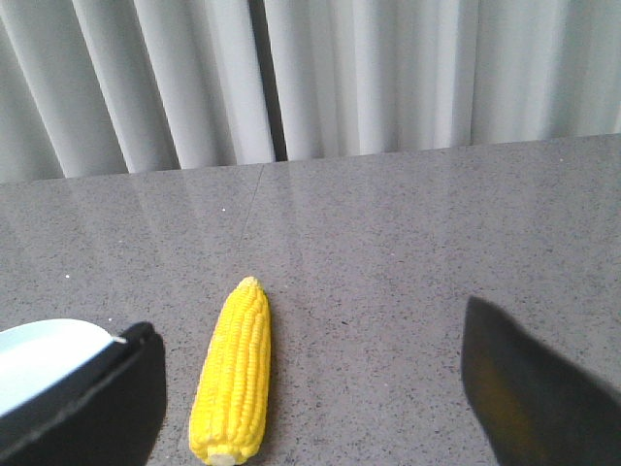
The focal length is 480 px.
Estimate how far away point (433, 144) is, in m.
0.737
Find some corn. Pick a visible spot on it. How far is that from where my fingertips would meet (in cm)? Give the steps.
Where the fingertips would meet: at (319, 352), depth ~ 11.7 cm
Corn: at (229, 410), depth ~ 31.9 cm
Ahead = object depth - fingertip depth = 31.9 - 11.7 = 20.2 cm
Right of the fingertips ~ -5.5 cm
Down from the fingertips ~ 9.3 cm
Total distance = sqrt(ahead**2 + right**2 + down**2) = sqrt(20.2**2 + (-5.5)**2 + 9.3**2) = 22.9 cm
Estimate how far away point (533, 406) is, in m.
0.085
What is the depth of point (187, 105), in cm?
72.9
